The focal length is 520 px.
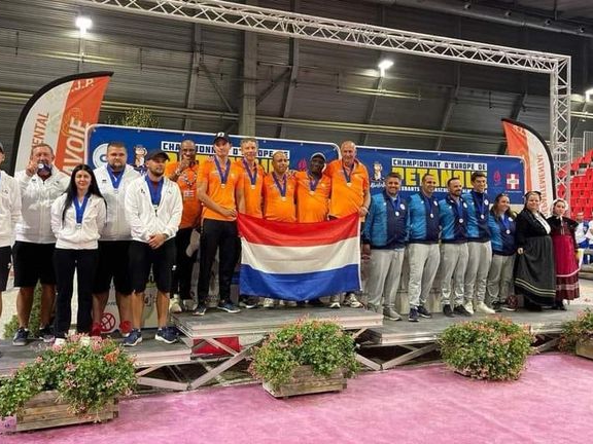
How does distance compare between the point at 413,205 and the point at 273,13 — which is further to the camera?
the point at 273,13

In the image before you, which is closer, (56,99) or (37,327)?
(37,327)

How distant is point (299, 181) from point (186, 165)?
4.03ft

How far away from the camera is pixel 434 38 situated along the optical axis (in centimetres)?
842

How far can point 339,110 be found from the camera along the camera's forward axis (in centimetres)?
2064

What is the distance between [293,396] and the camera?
425 cm

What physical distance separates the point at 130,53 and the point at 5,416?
53.0 feet

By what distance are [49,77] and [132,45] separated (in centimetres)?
288

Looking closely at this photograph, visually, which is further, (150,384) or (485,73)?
(485,73)

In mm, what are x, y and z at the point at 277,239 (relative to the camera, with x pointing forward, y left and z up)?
(5368, 198, -188)

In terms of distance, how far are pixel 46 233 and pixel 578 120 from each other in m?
25.7

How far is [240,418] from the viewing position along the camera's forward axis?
12.4 ft

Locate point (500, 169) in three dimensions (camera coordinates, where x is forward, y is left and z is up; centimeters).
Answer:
(777, -309, 80)

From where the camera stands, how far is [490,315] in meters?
6.11

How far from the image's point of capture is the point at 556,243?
21.3 feet

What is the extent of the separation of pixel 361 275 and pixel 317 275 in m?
0.82

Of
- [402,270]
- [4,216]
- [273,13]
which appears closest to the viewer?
[4,216]

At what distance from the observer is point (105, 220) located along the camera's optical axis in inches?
175

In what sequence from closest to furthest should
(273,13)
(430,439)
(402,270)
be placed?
(430,439), (402,270), (273,13)

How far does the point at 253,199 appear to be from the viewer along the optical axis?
5.42 meters

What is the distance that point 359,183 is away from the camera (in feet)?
19.1

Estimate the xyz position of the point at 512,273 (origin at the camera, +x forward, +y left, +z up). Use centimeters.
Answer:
(653, -274, -66)

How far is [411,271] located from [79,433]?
12.3 feet
